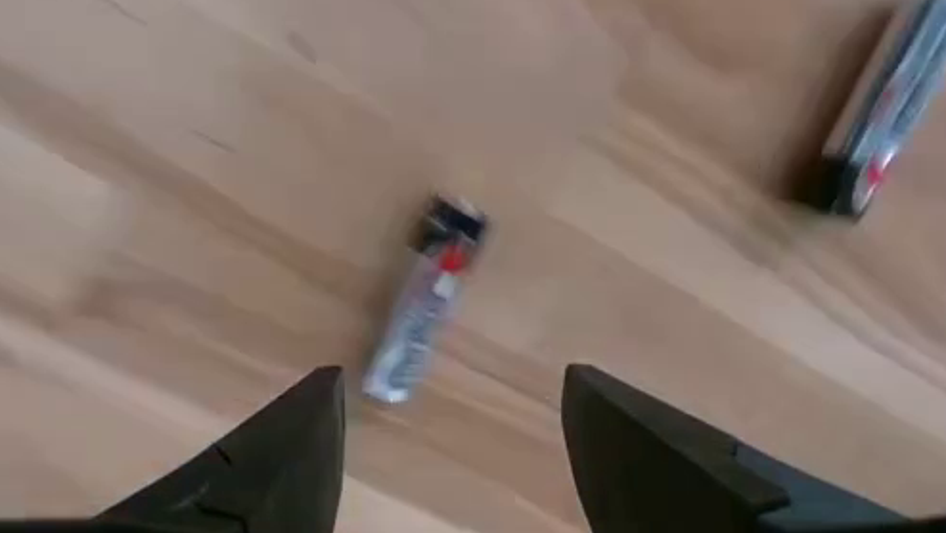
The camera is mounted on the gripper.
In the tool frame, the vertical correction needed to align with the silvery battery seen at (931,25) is 6.1 centimetres up.
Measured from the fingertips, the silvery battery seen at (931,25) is 13.1 centimetres away.
